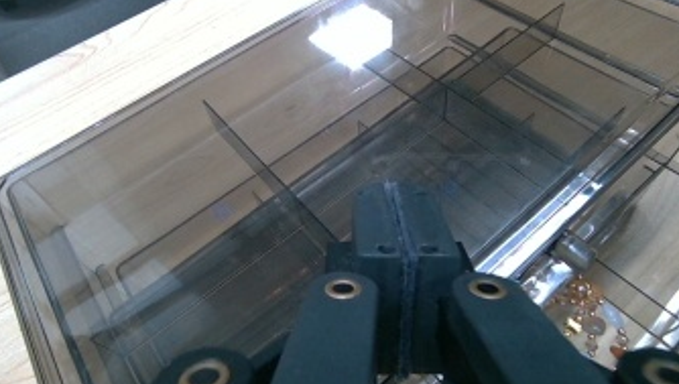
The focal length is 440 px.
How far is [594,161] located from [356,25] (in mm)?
121

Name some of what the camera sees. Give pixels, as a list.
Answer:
- smoky clear plastic box (249,141)

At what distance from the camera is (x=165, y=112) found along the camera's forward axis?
16.5 cm

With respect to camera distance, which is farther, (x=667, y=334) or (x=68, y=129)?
(x=68, y=129)

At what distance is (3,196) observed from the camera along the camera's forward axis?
143 millimetres

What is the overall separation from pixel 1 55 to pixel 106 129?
1579mm

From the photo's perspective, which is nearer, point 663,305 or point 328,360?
point 328,360

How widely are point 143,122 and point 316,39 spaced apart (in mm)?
79

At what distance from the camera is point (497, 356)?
5.7 centimetres

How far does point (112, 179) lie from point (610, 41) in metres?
0.205

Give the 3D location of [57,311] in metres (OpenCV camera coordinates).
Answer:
(-0.076, 0.032, 0.118)

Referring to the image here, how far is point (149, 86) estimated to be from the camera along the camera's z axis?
1.052ft

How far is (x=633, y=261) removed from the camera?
8.28 inches

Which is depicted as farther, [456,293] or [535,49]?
[535,49]

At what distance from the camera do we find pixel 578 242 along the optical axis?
120 millimetres

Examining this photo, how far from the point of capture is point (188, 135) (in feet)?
0.576

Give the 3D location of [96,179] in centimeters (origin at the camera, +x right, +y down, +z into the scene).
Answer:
(-8.9, -0.4, 16.2)

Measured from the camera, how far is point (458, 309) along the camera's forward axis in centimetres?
6.8
